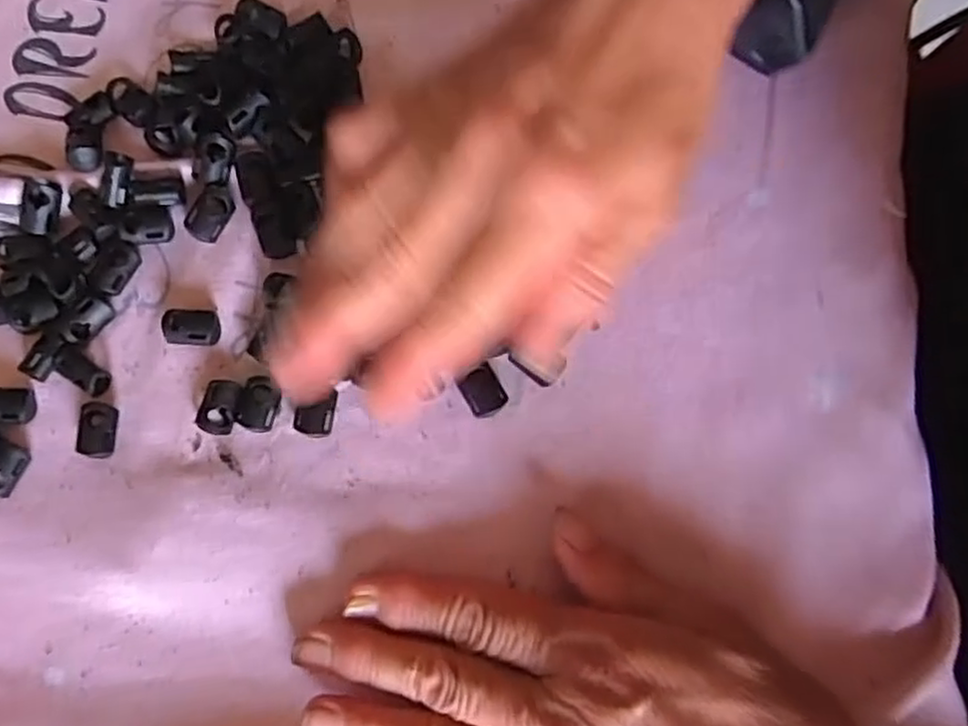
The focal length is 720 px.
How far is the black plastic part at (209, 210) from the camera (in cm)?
28.0
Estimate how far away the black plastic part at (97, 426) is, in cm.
26.8
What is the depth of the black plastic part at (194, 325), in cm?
27.4
